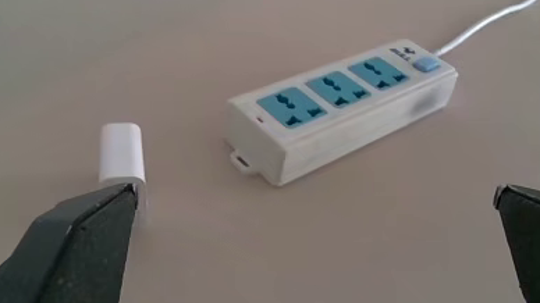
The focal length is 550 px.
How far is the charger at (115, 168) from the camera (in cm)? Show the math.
True size ≈ 2.4 cm
Edges: (99, 168), (145, 168)
Size in pixels = 145 − 99 = 46 px
Distance = focal length × true size ÷ size in pixels = 550 × 2.4 ÷ 46 = 28.7 cm
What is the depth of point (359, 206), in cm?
34.0
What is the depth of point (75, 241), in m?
0.07
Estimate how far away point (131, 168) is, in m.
0.29
